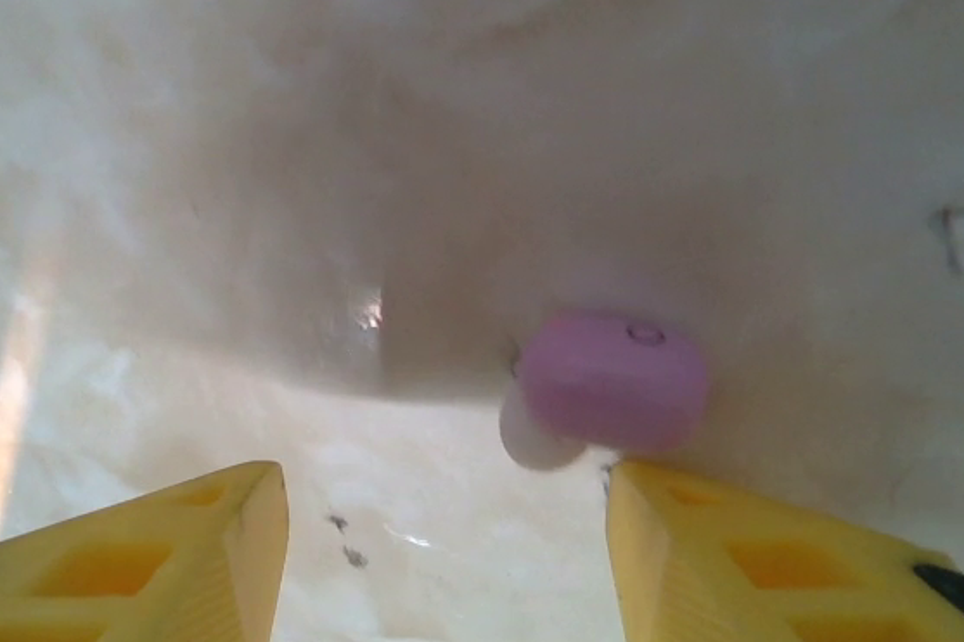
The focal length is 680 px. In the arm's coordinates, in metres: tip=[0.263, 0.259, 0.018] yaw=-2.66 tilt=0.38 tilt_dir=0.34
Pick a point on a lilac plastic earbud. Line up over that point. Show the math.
Lilac plastic earbud: pixel (613, 381)
Going straight down, the gripper lands at: (470, 451)
Error right in the picture ≈ 0.019 m
Error up in the picture ≈ 0.022 m
Picture right, in the arm's axes = (cos(yaw), sin(yaw)) = (cos(-2.66), sin(-2.66)) = (-0.886, -0.463)
Picture up, in the arm's axes = (-sin(yaw), cos(yaw)) = (0.463, -0.886)
Move = error right × picture right + error up × picture up = 0.019 × (-0.886, -0.463) + 0.022 × (0.463, -0.886) = (-0.007, -0.028) m
Goal = tip + move = (0.263, 0.259) + (-0.007, -0.028) = (0.256, 0.231) m
Length of the move = √((-0.007)² + (-0.028)²) = 0.029 m
Lined up to begin with (within 0.02 m)? 0.029 ≥ 0.02, so no
